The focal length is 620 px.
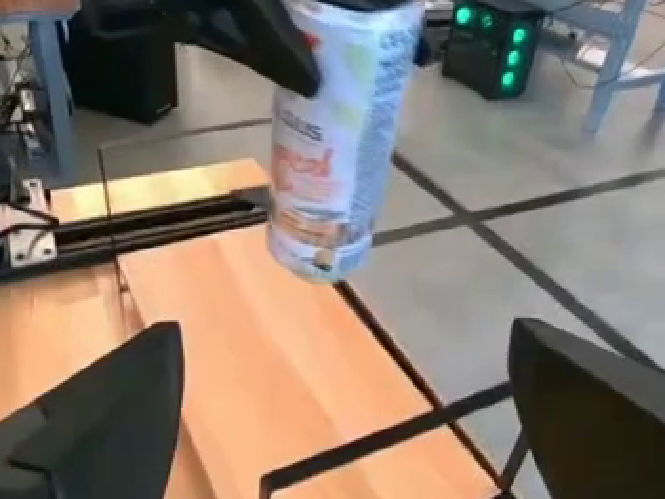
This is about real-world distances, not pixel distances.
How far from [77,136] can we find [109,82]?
306 mm

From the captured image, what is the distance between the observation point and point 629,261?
2.37 m

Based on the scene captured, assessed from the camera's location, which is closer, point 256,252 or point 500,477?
point 500,477

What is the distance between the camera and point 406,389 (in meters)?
0.56

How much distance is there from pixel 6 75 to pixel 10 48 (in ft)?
0.50

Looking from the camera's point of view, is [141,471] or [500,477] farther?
[500,477]

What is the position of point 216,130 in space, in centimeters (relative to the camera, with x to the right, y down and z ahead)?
(-55.7, -56.7, 292.7)

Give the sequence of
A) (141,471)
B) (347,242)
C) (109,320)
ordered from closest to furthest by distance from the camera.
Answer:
(141,471)
(347,242)
(109,320)

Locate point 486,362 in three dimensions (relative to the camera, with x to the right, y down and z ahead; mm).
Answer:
(455, 337, 1887)

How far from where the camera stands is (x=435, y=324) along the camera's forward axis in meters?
2.01

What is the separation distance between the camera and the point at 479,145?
10.284ft

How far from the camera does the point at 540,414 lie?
98 mm

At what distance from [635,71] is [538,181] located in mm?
1232

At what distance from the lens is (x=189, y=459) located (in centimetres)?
52.3

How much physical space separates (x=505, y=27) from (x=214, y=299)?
11.167 ft

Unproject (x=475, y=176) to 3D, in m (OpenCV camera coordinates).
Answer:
(0.642, -0.334, 2.877)

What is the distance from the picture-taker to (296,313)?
24.61 inches

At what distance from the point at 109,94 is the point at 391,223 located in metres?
1.51

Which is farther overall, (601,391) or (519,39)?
(519,39)

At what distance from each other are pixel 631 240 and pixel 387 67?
8.254 ft

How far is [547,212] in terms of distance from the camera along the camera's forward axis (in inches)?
103.76

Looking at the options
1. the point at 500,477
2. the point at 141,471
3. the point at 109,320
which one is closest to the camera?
the point at 141,471

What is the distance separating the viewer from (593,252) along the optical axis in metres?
2.41
